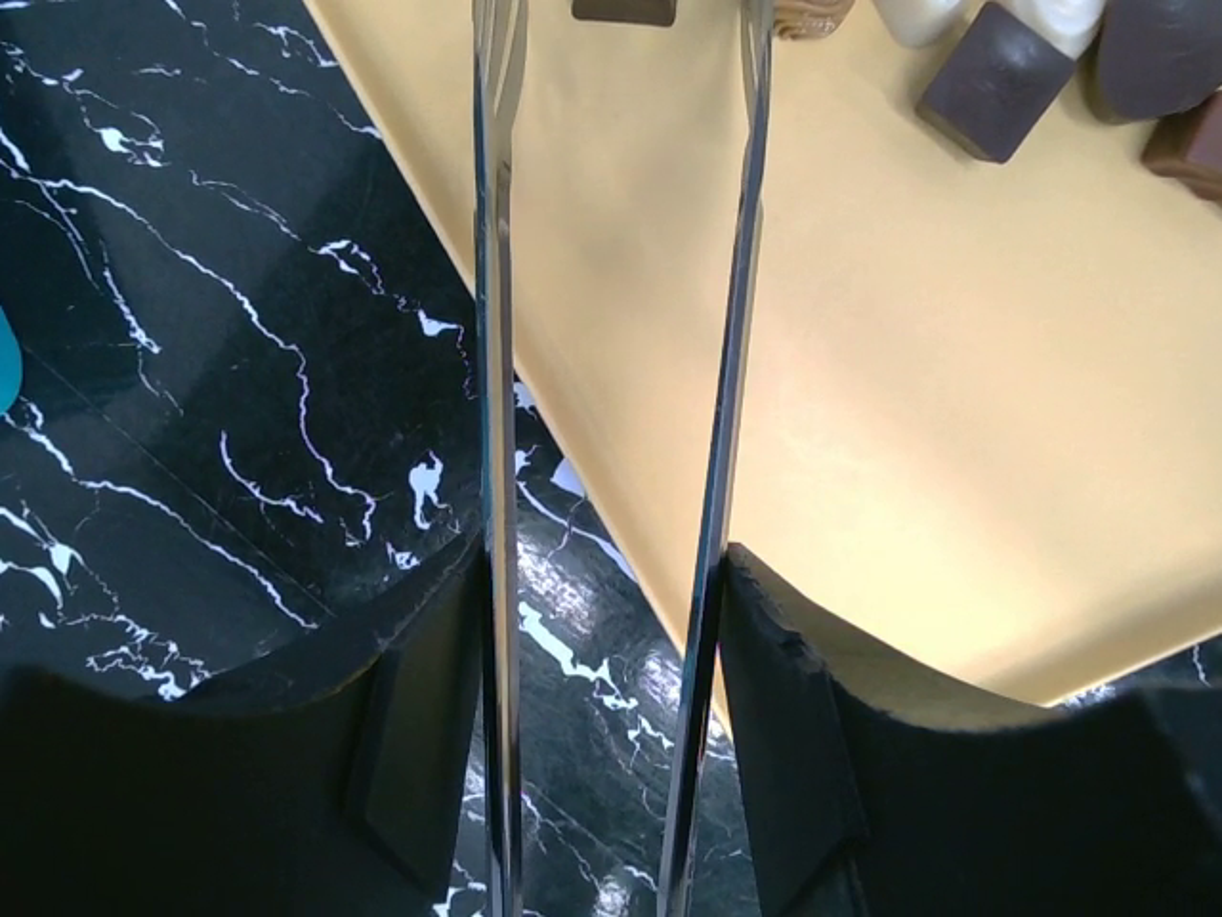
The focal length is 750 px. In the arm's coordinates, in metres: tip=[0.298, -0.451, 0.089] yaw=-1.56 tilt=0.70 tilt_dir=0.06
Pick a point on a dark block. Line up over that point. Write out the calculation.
Dark block: at (1186, 142)
Going straight down, the gripper lands at: (616, 492)
Offset right in the picture ≈ 0.138 m
Offset up in the picture ≈ 0.093 m
Picture right, in the arm's axes = (cos(yaw), sin(yaw)) = (cos(-1.56), sin(-1.56)) = (0.011, -1.000)
Picture up, in the arm's axes = (-sin(yaw), cos(yaw)) = (1.000, 0.011)
Move = offset right × picture right + offset up × picture up = 0.138 × (0.011, -1.000) + 0.093 × (1.000, 0.011) = (0.095, -0.137) m
Target = tip + move = (0.298, -0.451) + (0.095, -0.137) = (0.393, -0.588) m
Length of the move = √(0.095² + (-0.137)²) = 0.167 m
Lined up to begin with (within 0.02 m)? 0.167 ≥ 0.02, so no
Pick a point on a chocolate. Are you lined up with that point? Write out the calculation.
Chocolate: at (1003, 75)
Going straight down, the gripper lands at: (616, 492)
Offset right in the picture ≈ 0.092 m
Offset up in the picture ≈ 0.107 m
Picture right, in the arm's axes = (cos(yaw), sin(yaw)) = (cos(-1.56), sin(-1.56)) = (0.011, -1.000)
Picture up, in the arm's axes = (-sin(yaw), cos(yaw)) = (1.000, 0.011)
Move = offset right × picture right + offset up × picture up = 0.092 × (0.011, -1.000) + 0.107 × (1.000, 0.011) = (0.108, -0.091) m
Target = tip + move = (0.298, -0.451) + (0.108, -0.091) = (0.406, -0.542) m
Length of the move = √(0.108² + (-0.091)²) = 0.141 m
Lined up (within 0.02 m)? 0.141 ≥ 0.02, so no
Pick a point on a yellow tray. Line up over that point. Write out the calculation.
Yellow tray: at (982, 457)
Going straight down, the gripper lands at: (616, 492)
Offset right in the picture ≈ 0.104 m
Offset up in the picture ≈ 0.012 m
Picture right, in the arm's axes = (cos(yaw), sin(yaw)) = (cos(-1.56), sin(-1.56)) = (0.011, -1.000)
Picture up, in the arm's axes = (-sin(yaw), cos(yaw)) = (1.000, 0.011)
Move = offset right × picture right + offset up × picture up = 0.104 × (0.011, -1.000) + 0.012 × (1.000, 0.011) = (0.013, -0.104) m
Target = tip + move = (0.298, -0.451) + (0.013, -0.104) = (0.311, -0.555) m
Length of the move = √(0.013² + (-0.104)²) = 0.105 m
Lined up to begin with (within 0.02 m)? 0.105 ≥ 0.02, so no
